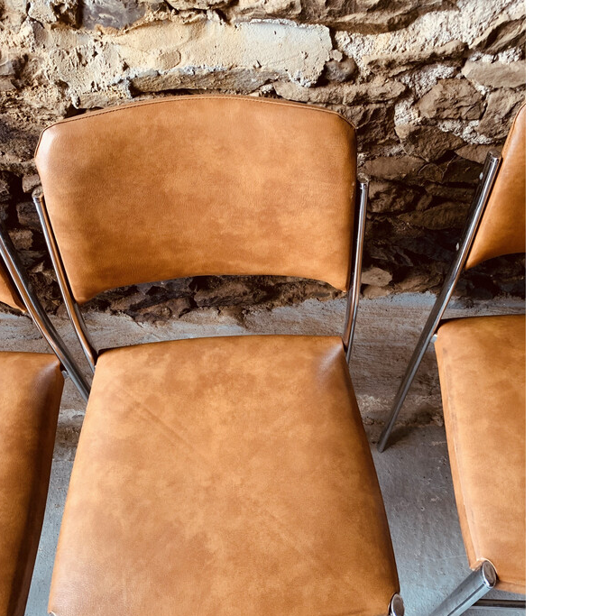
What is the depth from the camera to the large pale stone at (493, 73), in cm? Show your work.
Edges: (462, 74), (526, 74)
Physical span parallel to the image plane: about 10.2 cm
Span in pixels = 526 - 462 = 64 px
Focal length: about 570 px
Distance from the camera = focal length * physical span / span in pixels = 570 * 10.2 / 64 = 90.8 cm
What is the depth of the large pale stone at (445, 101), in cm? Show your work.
Edges: (415, 105), (483, 105)
Physical span parallel to the image plane: about 11.6 cm
Span in pixels = 483 - 415 = 68 px
Distance from the camera = focal length * physical span / span in pixels = 570 * 11.6 / 68 = 97.2 cm
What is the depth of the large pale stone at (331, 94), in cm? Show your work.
Edges: (275, 92), (404, 92)
Physical span parallel to the image plane: about 21.5 cm
Span in pixels = 404 - 275 = 129 px
Distance from the camera = focal length * physical span / span in pixels = 570 * 21.5 / 129 = 95.0 cm
